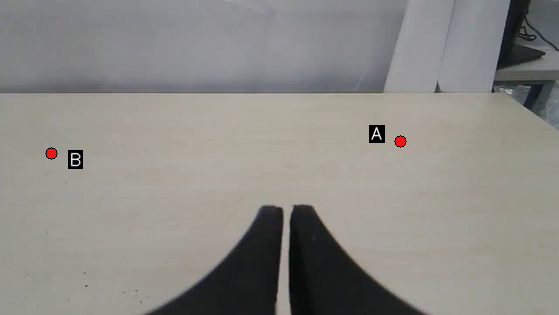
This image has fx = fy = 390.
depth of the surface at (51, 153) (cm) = 49
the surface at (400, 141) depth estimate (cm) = 56
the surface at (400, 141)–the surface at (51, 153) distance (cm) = 46
